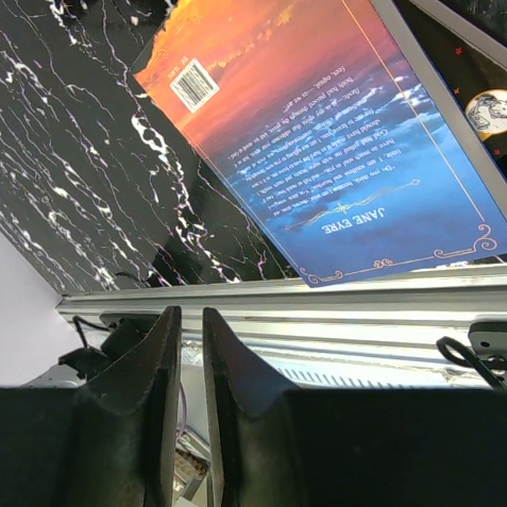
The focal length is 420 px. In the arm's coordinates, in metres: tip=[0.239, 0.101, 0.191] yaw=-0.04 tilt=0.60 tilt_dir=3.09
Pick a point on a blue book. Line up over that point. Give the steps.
Blue book: pixel (315, 105)
Spot straight below the gripper: (338, 132)
Offset right in the image ≈ -0.015 m
Offset up in the image ≈ 0.010 m
Image right, in the arm's axes = (cos(yaw), sin(yaw)) = (cos(-0.04), sin(-0.04)) = (0.999, -0.040)
Image up, in the arm's axes = (-sin(yaw), cos(yaw)) = (0.040, 0.999)
Move = offset right × image right + offset up × image up = -0.015 × (0.999, -0.040) + 0.010 × (0.040, 0.999) = (-0.015, 0.011) m
Goal = tip + move = (0.239, 0.101) + (-0.015, 0.011) = (0.224, 0.112) m
Length of the move = √((-0.015)² + 0.011²) = 0.019 m
Lined up before moving (within 0.02 m)? 0.019 < 0.02, so yes
